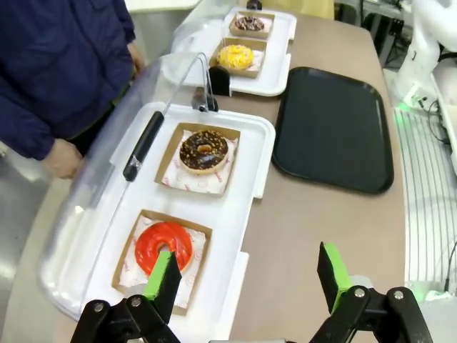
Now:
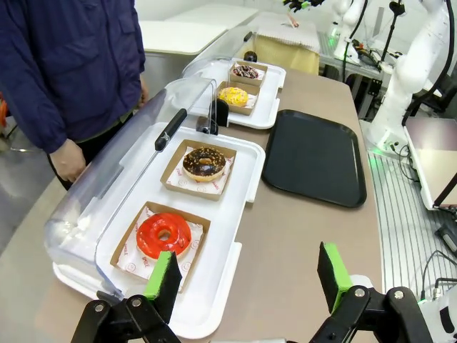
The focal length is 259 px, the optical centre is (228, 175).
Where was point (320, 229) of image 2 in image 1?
[339, 221]
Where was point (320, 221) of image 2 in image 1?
[339, 213]
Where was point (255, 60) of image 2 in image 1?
[259, 8]
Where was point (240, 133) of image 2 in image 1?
[246, 103]
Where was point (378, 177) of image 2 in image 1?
[405, 137]
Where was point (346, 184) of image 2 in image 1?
[371, 160]
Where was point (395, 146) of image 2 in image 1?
[423, 101]
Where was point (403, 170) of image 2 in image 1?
[433, 129]
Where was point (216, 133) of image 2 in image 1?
[215, 109]
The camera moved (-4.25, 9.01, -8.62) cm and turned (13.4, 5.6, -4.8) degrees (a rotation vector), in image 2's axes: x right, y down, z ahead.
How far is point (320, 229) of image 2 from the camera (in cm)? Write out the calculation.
Match in image 1: (339, 221)
Lens distortion: too large to triangulate
Estimated depth ≈ 50.2 cm
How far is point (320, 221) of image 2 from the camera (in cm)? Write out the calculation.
Match in image 1: (339, 213)
Lens distortion: too large to triangulate
Estimated depth ≈ 51.4 cm
